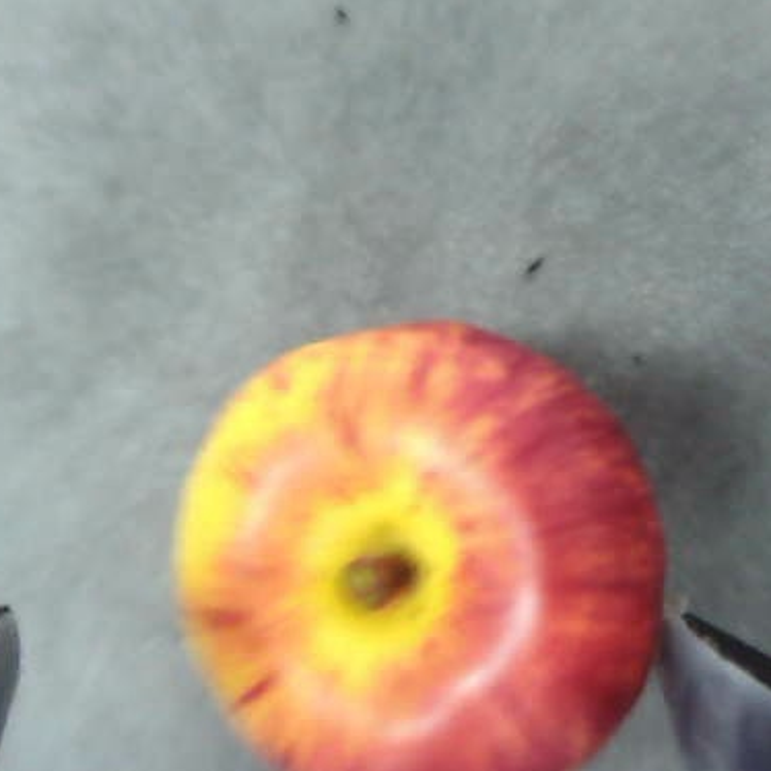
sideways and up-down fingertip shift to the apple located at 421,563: right 0.9 cm, up 1.7 cm
